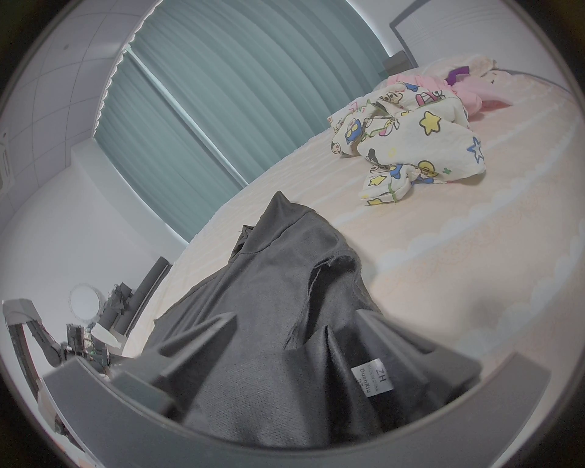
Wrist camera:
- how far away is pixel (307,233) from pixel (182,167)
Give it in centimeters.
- 202.6 centimeters
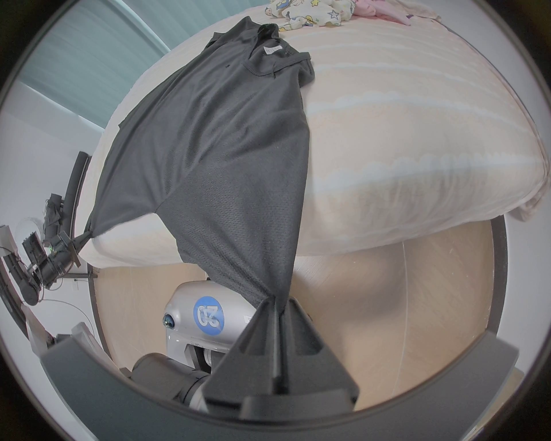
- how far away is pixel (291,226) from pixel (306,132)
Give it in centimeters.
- 8.1 centimeters
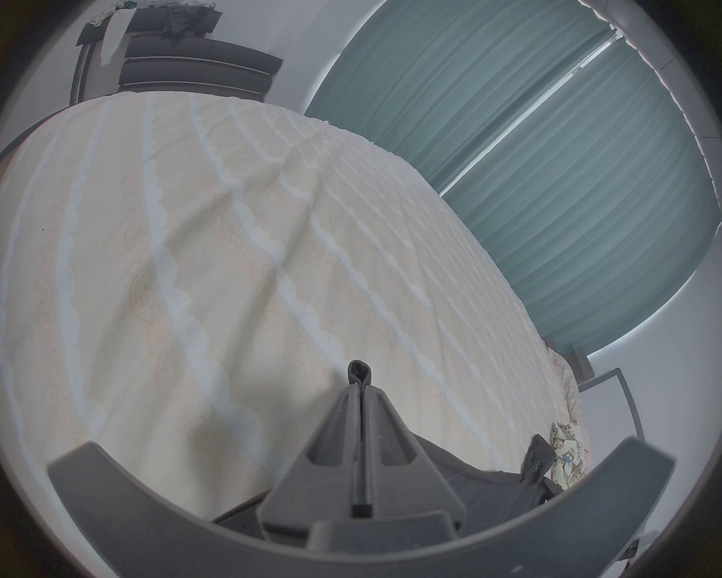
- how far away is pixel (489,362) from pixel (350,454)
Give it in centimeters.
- 33.4 centimeters
